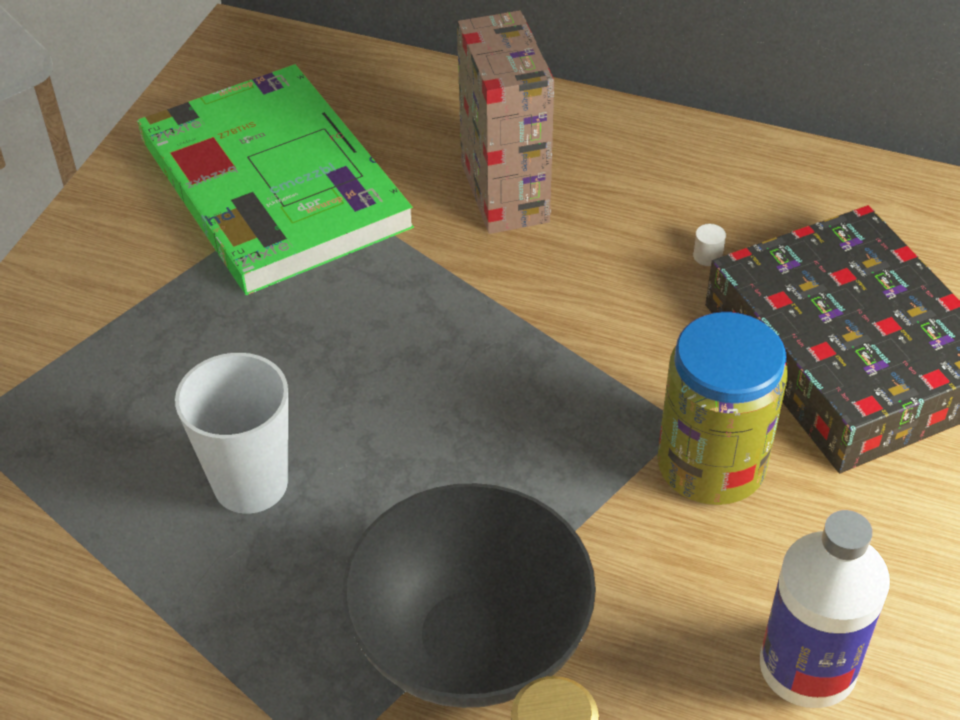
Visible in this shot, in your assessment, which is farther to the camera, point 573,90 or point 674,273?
point 573,90

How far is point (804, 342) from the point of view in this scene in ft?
3.924

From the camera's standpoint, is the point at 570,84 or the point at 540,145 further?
the point at 570,84

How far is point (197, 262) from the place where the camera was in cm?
134.8

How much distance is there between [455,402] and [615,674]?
282mm

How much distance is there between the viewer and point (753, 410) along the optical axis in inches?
42.13

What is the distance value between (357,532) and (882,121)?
68.1 centimetres

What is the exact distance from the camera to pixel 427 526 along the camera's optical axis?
1101 millimetres

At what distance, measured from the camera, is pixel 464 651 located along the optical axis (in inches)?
42.16

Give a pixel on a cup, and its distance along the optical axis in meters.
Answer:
(232,409), 1.158 meters

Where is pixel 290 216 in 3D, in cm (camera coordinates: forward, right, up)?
(134.9, -17.3, 13.1)

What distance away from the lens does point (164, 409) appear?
1.232m

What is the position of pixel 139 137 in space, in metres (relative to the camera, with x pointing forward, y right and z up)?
(1.467, -0.338, 0.221)

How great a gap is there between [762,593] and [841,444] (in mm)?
140

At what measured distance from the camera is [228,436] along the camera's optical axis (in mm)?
1071

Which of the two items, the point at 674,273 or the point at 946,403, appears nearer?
the point at 946,403

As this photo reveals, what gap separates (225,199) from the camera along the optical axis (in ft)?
4.481

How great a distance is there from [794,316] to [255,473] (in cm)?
45.6

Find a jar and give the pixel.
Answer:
(721, 408)
